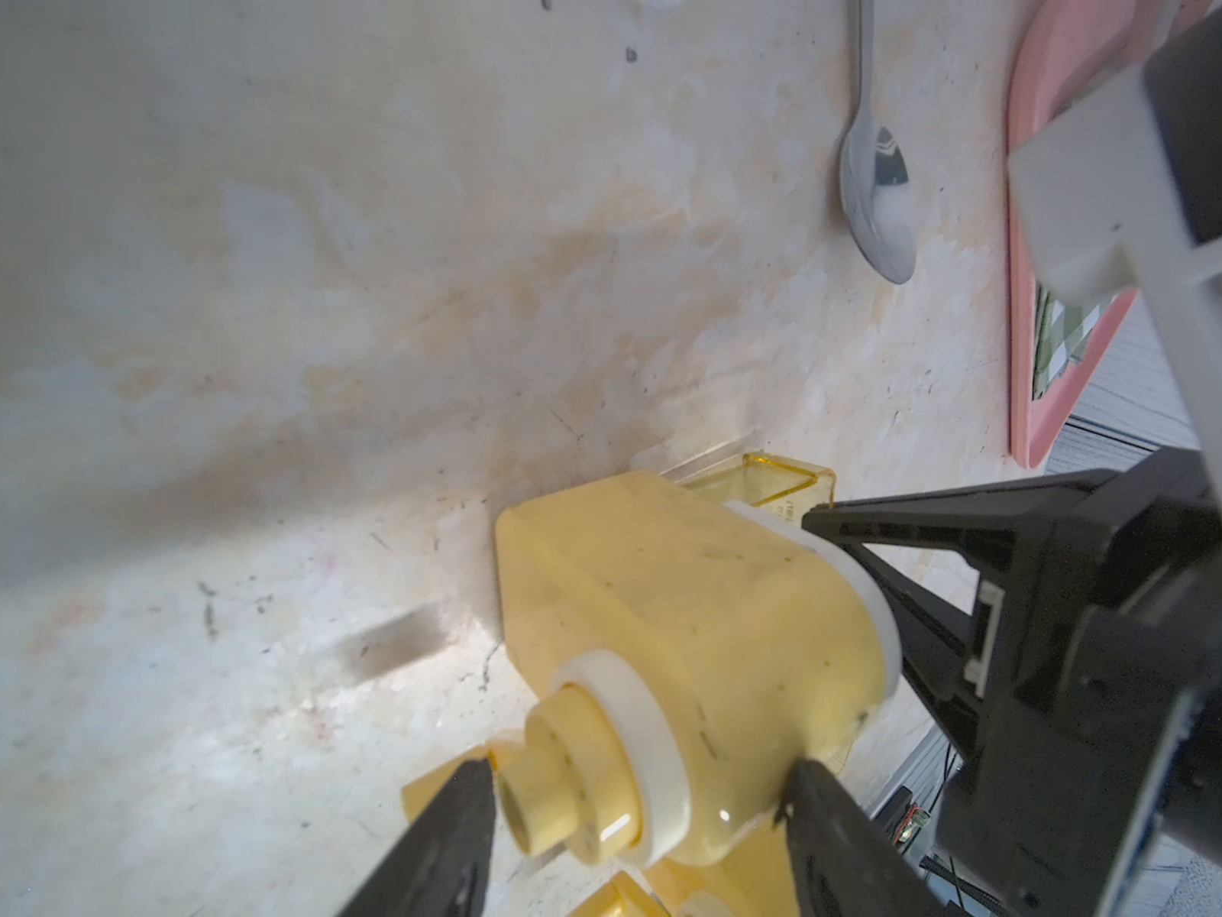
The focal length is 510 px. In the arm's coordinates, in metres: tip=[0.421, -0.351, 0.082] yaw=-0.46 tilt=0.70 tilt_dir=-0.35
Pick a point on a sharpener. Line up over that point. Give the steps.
Sharpener: pixel (683, 628)
Going straight down, the gripper lands at: (616, 762)
Error right in the picture ≈ 0.013 m
Error up in the picture ≈ 0.024 m
Picture right, in the arm's axes = (cos(yaw), sin(yaw)) = (cos(-0.46), sin(-0.46)) = (0.896, -0.444)
Picture up, in the arm's axes = (-sin(yaw), cos(yaw)) = (0.444, 0.896)
Move = error right × picture right + error up × picture up = 0.013 × (0.896, -0.444) + 0.024 × (0.444, 0.896) = (0.022, 0.016) m
Goal = tip + move = (0.421, -0.351) + (0.022, 0.016) = (0.443, -0.335) m
Distance to move = √(0.022² + 0.016²) = 0.027 m
Already lined up (within 0.02 m)? 0.027 ≥ 0.02, so no
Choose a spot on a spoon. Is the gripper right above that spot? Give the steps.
Spoon: pixel (877, 199)
Going straight down, the gripper lands at: (616, 762)
Error right in the picture ≈ 0.155 m
Error up in the picture ≈ 0.096 m
Picture right, in the arm's axes = (cos(yaw), sin(yaw)) = (cos(-0.46), sin(-0.46)) = (0.896, -0.444)
Picture up, in the arm's axes = (-sin(yaw), cos(yaw)) = (0.444, 0.896)
Move = error right × picture right + error up × picture up = 0.155 × (0.896, -0.444) + 0.096 × (0.444, 0.896) = (0.182, 0.017) m
Goal = tip + move = (0.421, -0.351) + (0.182, 0.017) = (0.603, -0.334) m
Distance to move = √(0.182² + 0.017²) = 0.183 m
Lined up (within 0.02 m)? 0.183 ≥ 0.02, so no
